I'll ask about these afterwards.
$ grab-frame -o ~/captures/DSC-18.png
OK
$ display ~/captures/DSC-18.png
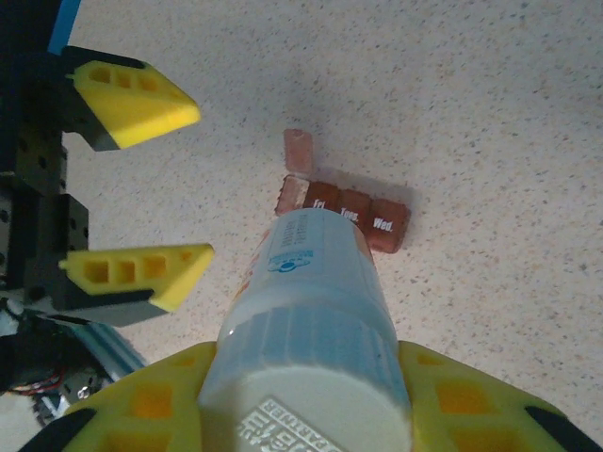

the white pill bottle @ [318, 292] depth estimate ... 79 millimetres
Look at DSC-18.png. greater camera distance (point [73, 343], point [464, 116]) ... Point [73, 343]
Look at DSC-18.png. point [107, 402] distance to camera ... 64 millimetres
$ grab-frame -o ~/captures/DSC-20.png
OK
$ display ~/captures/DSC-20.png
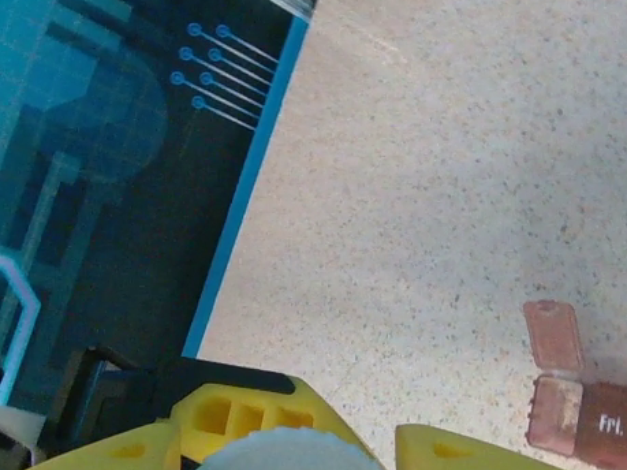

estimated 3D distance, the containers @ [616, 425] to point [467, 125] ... 254 millimetres
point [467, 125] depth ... 435 millimetres
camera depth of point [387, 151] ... 510 millimetres
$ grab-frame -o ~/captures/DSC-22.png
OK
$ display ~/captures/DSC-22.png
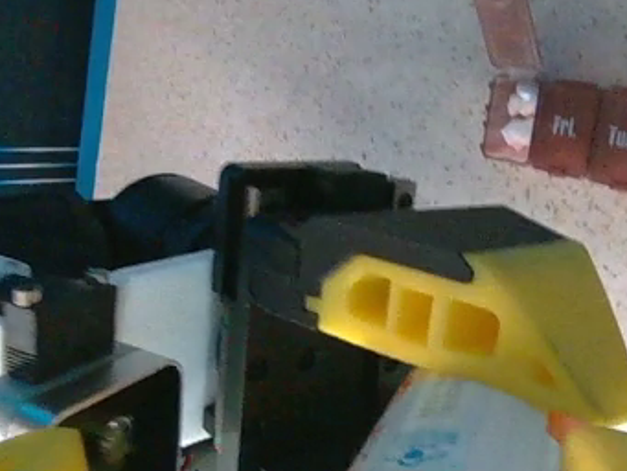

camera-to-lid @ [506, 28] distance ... 302 millimetres
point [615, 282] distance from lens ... 312 millimetres
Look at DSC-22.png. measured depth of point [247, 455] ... 187 millimetres
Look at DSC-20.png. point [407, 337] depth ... 409 millimetres
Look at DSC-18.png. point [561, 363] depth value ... 240 millimetres
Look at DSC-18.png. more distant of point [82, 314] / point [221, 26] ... Point [221, 26]
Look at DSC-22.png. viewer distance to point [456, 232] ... 152 millimetres
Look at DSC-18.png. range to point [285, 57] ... 366 millimetres
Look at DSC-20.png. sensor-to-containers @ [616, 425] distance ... 253 millimetres
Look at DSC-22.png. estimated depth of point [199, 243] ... 225 millimetres
